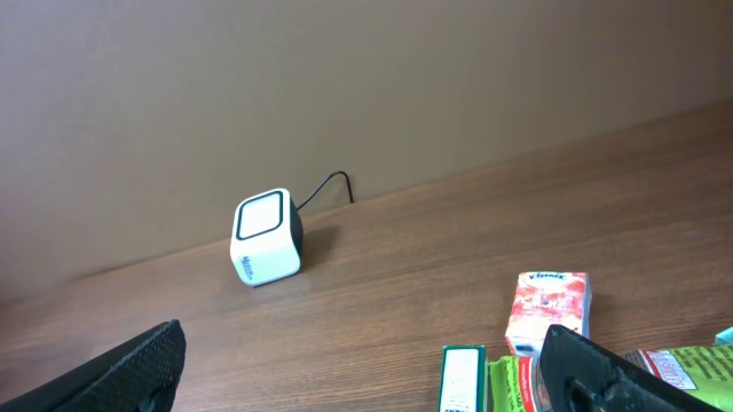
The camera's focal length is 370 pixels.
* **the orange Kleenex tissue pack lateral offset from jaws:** 147 mm right
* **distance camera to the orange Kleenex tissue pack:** 286 mm
